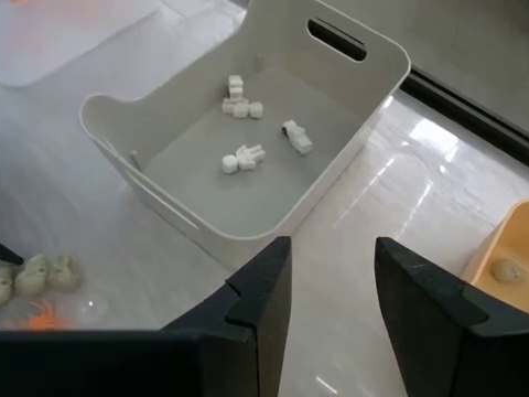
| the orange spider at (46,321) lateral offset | left: 17.0 cm |
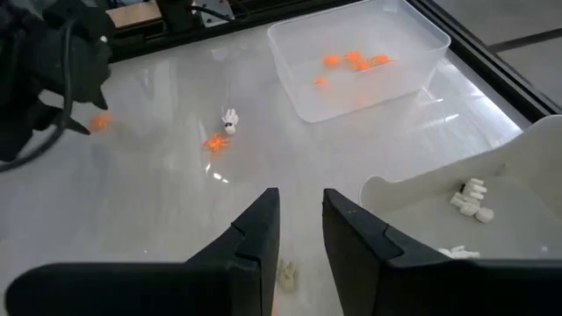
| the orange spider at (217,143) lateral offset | left: 8.5 cm |
